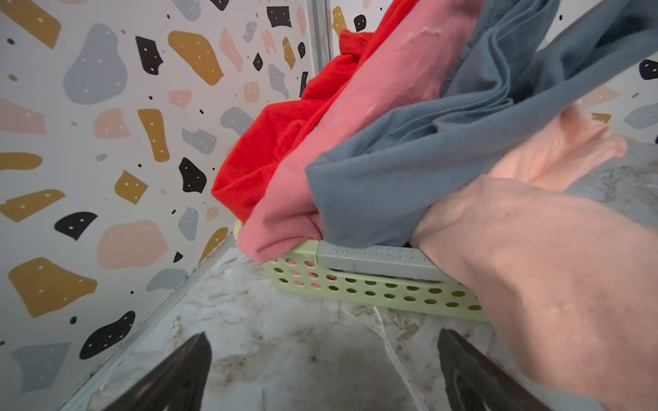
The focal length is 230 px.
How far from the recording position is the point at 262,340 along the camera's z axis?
0.614ft

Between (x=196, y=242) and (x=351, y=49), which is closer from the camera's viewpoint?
(x=351, y=49)

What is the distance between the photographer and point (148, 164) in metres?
0.241

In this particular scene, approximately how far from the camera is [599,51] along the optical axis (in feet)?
0.369

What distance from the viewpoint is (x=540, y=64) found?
11.5 centimetres

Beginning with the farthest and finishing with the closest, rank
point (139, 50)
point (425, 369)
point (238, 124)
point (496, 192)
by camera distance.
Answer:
point (238, 124), point (139, 50), point (425, 369), point (496, 192)

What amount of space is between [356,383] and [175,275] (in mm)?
251

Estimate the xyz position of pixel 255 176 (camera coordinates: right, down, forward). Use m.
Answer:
(-0.047, -0.024, 0.154)

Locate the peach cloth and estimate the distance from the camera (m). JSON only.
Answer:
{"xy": [534, 284], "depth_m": 0.074}

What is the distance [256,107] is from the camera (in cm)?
35.0

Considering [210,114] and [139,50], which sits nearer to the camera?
[139,50]

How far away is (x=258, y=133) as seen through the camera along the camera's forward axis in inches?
6.85

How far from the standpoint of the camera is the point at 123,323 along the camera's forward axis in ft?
0.815

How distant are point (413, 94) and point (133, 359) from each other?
0.282 m

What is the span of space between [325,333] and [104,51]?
289 millimetres

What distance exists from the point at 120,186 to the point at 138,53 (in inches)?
4.66

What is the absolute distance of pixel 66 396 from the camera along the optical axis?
0.217 m

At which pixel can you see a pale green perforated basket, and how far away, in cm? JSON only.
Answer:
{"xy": [374, 288], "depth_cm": 17.2}

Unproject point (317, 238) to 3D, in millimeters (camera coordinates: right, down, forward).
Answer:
(-5, 13, 144)
